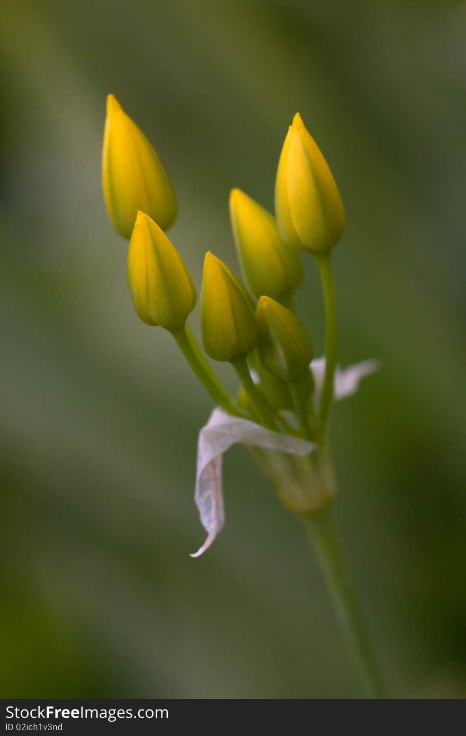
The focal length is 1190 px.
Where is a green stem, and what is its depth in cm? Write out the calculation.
Location: (343, 595)
Edges: (316, 511), (375, 697)
Apparent size = sqrt((375 - 316)^2 + (697 - 511)^2) = 195 px
Actual size: about 1.8 cm
Depth = focal length * actual size / apparent size = 1190 * 1.8 / 195 = 11.0 cm
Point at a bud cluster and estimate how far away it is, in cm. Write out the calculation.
Location: (223, 295)
Edges: (111, 95), (320, 433)
Apparent size = sqrt((320 - 111)^2 + (433 - 95)^2) = 397 px
Actual size: about 3.4 cm
Depth = focal length * actual size / apparent size = 1190 * 3.4 / 397 = 10.2 cm
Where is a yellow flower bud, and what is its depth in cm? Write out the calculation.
Location: (133, 175)
Edges: (109, 94), (164, 230)
Apparent size = sqrt((164 - 109)^2 + (230 - 94)^2) = 147 px
Actual size: about 1.3 cm
Depth = focal length * actual size / apparent size = 1190 * 1.3 / 147 = 10.5 cm
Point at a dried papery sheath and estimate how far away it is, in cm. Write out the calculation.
Location: (252, 437)
Edges: (195, 494), (376, 360)
Apparent size = sqrt((376 - 195)^2 + (494 - 360)^2) = 225 px
Actual size: about 1.9 cm
Depth = focal length * actual size / apparent size = 1190 * 1.9 / 225 = 10.0 cm
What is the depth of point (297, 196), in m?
0.10
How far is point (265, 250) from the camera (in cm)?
10.4
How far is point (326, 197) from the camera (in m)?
0.10
